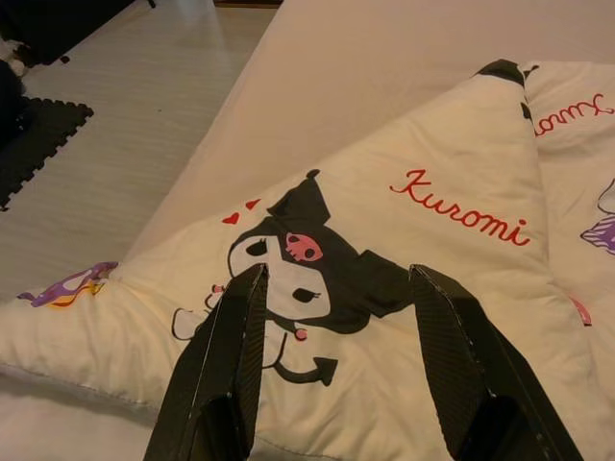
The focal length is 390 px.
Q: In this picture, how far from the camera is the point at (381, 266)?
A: 348 mm
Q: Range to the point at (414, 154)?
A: 441 mm
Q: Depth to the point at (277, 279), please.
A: 325 mm
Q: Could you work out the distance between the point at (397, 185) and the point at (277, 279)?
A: 173 mm
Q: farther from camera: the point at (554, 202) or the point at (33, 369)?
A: The point at (554, 202)
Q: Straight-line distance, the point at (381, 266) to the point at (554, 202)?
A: 259 mm
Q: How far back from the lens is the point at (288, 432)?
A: 236 mm
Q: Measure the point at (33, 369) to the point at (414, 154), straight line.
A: 401 mm
